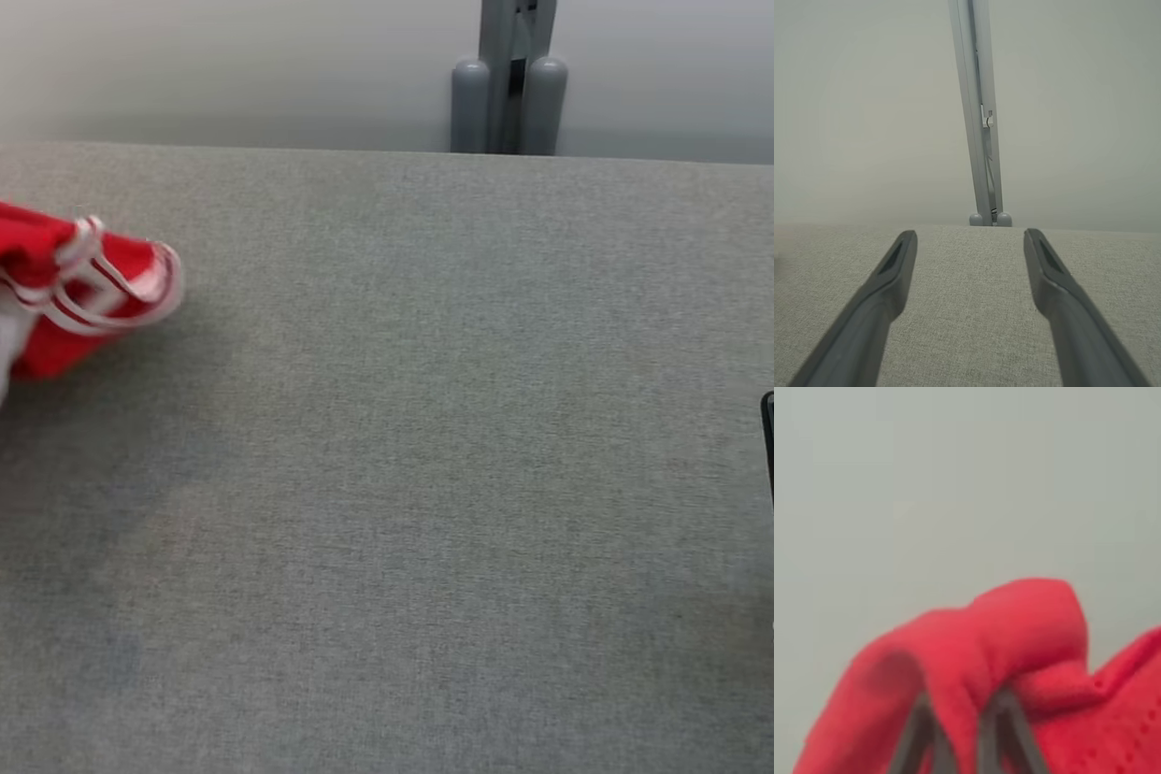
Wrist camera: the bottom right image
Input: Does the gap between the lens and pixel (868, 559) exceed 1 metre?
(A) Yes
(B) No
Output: (B)
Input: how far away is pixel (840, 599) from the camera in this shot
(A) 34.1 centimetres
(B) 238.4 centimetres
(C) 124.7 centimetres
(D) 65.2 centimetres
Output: (D)
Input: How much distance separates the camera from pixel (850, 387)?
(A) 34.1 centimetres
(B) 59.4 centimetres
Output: (B)
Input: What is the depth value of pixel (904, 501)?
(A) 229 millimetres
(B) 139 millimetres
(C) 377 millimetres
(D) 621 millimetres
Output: (D)
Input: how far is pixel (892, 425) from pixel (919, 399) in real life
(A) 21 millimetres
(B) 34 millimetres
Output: (B)
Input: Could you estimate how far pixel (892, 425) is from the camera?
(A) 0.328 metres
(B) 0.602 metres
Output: (B)
